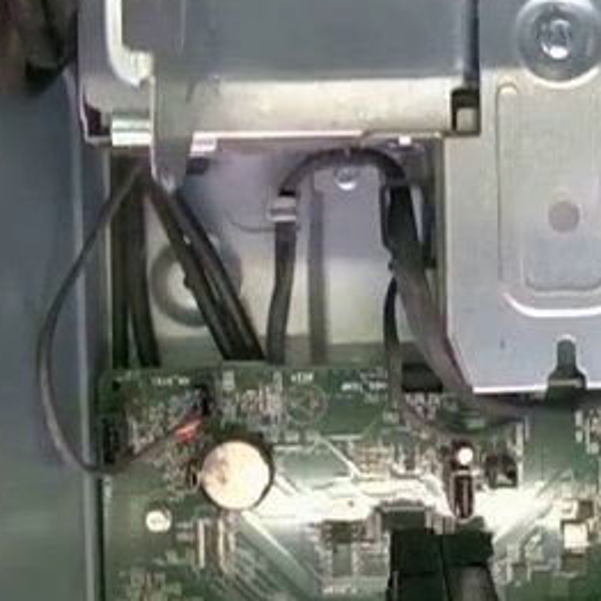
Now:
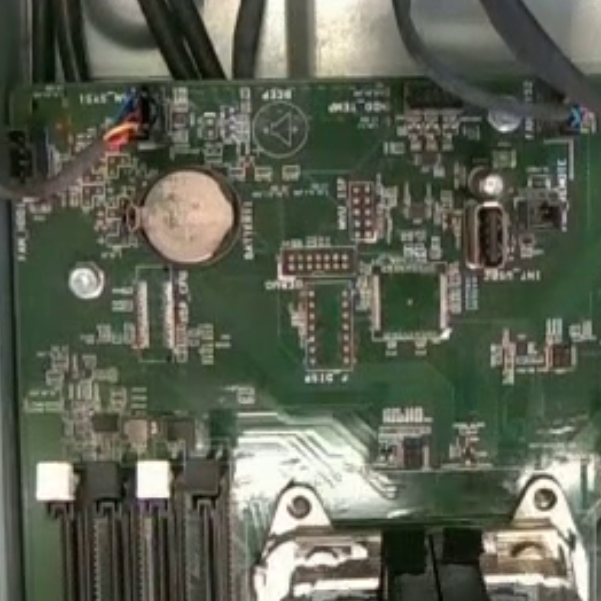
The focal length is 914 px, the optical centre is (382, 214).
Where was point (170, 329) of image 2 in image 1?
[221, 553]
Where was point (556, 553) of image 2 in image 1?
out of view
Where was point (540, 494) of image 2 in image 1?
out of view
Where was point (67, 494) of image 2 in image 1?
out of view
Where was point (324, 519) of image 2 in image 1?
out of view
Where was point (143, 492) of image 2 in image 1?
out of view
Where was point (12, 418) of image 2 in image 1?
out of view
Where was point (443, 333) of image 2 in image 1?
hidden
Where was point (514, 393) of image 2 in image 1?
hidden
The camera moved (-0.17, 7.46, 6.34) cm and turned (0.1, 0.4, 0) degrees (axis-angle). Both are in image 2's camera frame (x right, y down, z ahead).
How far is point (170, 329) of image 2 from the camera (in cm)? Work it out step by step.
Same point in image 1: (221, 553)
Lens distortion: small
Without the rotation = (221, 553) rotated by (-0.1, -0.4, 0) degrees = (214, 555)
Shift in y = 555 - 329 = 226 px
Pixels from centre = 555 - 214 = 341 px
Depth = (focal length * move down - pixels from centre * move ahead) / shift = (914 * 7.46 - 341 * 6.34) / 226 = (6818.44 - 2161.94) / 226 = 4656.5 / 226 = 20.6 cm
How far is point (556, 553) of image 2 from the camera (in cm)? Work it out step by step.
Same point in image 1: out of view, so can't triangulate
Depth: about 20.3 cm
